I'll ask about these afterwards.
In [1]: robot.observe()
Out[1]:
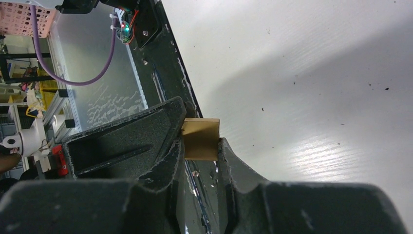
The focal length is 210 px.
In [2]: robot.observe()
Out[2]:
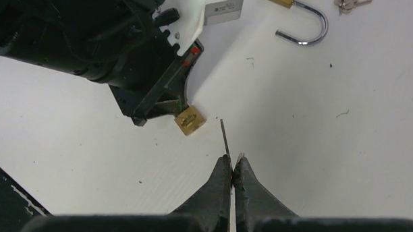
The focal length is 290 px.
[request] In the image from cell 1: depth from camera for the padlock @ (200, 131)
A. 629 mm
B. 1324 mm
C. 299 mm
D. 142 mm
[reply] D
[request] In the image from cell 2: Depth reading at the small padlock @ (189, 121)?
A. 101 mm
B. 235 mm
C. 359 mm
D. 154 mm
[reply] C
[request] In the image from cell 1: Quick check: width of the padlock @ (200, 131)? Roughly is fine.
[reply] 25 mm
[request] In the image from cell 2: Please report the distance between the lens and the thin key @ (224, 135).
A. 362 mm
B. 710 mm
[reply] A
